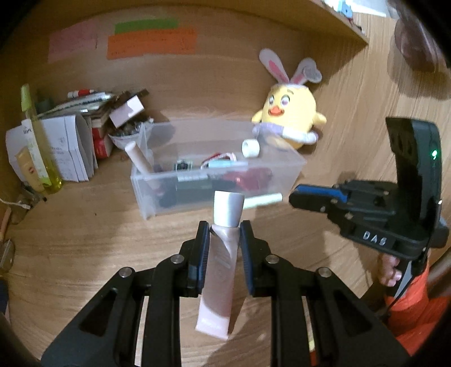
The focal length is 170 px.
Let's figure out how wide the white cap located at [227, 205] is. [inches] roughly 0.8 inches
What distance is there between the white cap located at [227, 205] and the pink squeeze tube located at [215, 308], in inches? roughly 3.3 inches
